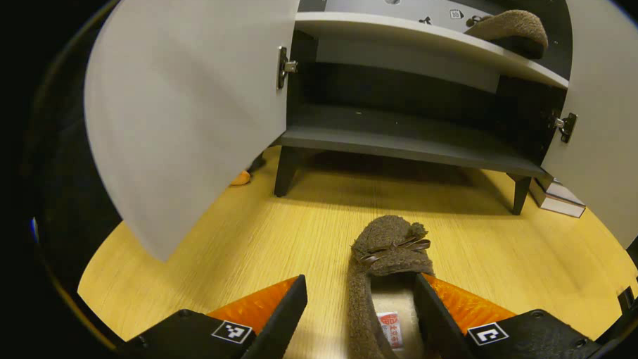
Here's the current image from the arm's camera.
Along the camera's viewing axis, point (431, 39) is 23 cm out.
Along the camera's viewing axis, point (546, 181) is 30 cm out.
Along the camera's viewing axis, point (444, 104) is 45 cm out.
Along the camera's viewing axis, point (225, 255) is 25 cm out.
Along the camera's viewing axis, point (459, 180) is 42 cm out.
Along the camera's viewing axis, point (285, 160) is 34 cm out.
